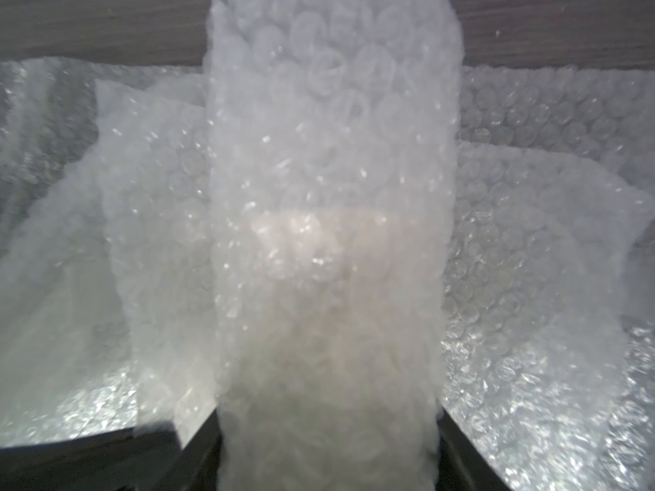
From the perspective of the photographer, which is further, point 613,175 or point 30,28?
point 30,28

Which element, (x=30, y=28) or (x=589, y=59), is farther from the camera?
(x=30, y=28)

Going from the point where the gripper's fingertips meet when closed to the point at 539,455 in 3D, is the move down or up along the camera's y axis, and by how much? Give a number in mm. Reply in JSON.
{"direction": "down", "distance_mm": 44}

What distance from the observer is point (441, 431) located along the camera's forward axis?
0.282ft

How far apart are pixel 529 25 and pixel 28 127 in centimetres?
30.0

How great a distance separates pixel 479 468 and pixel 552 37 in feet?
0.60

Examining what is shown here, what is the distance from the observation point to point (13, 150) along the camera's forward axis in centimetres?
18.0

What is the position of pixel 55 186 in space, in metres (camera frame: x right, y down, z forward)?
(-0.168, -0.034, 0.173)

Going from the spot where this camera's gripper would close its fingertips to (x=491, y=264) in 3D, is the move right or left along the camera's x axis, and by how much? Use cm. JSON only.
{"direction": "right", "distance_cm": 7.9}

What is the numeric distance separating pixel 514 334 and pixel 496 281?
1.04 inches

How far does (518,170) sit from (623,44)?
0.08 meters

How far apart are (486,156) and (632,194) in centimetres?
6.4

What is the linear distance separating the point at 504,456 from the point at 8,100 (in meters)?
0.36

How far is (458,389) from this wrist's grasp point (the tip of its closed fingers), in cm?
8.2

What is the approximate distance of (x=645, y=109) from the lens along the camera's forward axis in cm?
12.6

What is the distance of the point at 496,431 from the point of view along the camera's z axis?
0.14 m

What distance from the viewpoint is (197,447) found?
8.0 centimetres

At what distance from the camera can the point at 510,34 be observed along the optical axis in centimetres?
14.2

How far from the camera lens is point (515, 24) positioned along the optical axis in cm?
14.2

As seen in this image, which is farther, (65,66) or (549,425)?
(65,66)

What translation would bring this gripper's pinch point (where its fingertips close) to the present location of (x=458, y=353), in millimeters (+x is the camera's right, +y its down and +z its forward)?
(66, 1, 46)

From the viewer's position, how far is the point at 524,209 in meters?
0.13

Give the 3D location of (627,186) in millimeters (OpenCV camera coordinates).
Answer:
(137, -25, 124)

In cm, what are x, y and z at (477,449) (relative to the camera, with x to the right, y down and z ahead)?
(3.9, 4.9, 7.0)

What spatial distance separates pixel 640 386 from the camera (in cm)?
12.5
